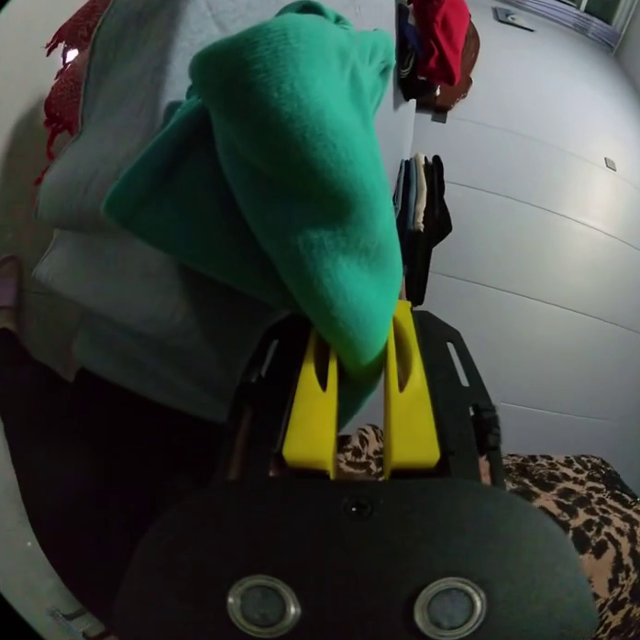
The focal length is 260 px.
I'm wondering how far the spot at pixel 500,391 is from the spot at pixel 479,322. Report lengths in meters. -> 0.344
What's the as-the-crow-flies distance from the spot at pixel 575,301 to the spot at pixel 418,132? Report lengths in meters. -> 1.268
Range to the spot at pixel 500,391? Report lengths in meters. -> 0.976
